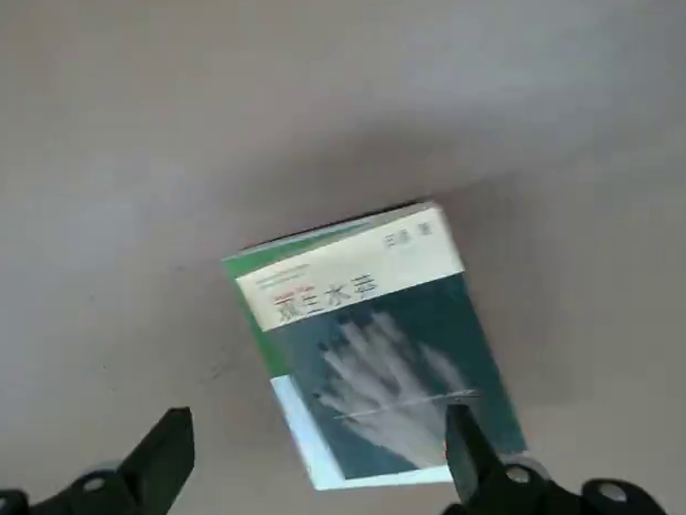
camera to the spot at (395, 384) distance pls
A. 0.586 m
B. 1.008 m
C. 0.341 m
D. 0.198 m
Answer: C
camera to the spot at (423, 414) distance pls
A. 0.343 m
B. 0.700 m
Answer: A
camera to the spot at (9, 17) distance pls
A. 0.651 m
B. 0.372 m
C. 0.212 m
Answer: B
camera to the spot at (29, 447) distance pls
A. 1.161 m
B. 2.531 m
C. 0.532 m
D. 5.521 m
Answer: C
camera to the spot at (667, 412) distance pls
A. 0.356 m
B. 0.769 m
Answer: A
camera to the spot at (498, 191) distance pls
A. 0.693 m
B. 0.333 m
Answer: B
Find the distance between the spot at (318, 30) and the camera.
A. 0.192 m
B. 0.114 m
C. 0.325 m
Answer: C
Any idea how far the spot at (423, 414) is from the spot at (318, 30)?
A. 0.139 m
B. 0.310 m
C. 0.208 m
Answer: B
